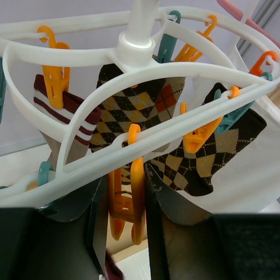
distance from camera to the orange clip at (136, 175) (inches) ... 4.5
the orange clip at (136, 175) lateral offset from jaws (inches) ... right by 0.2
